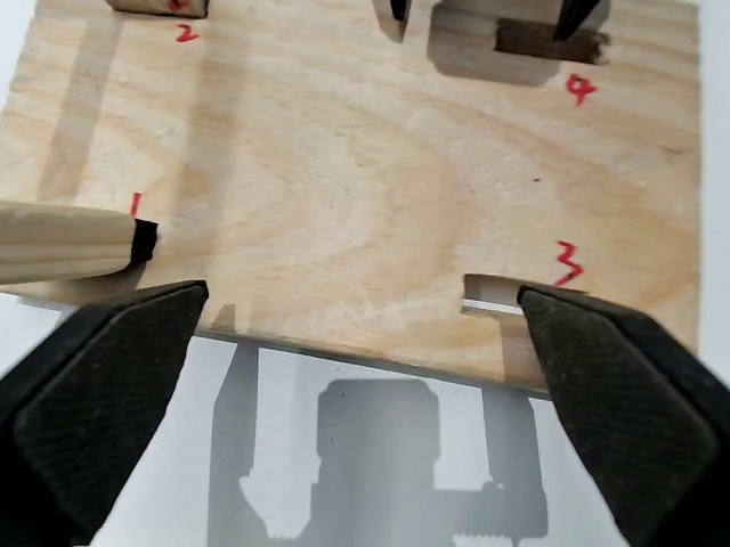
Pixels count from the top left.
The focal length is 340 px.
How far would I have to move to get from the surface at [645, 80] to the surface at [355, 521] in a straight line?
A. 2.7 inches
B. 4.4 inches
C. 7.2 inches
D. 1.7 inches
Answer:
C. 7.2 inches
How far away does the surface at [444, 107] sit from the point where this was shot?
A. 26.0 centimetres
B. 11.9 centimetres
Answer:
B. 11.9 centimetres
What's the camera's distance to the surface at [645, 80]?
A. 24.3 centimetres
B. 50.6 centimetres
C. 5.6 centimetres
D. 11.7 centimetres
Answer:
D. 11.7 centimetres
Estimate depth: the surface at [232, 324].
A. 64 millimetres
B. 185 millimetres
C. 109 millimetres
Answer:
C. 109 millimetres
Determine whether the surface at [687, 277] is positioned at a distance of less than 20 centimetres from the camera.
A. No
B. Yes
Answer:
B. Yes
